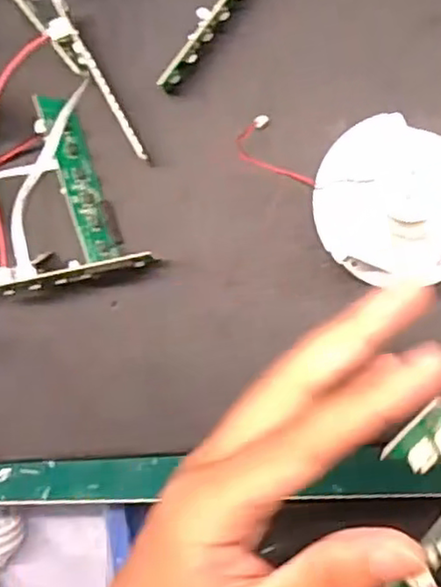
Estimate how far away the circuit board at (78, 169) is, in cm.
31.4
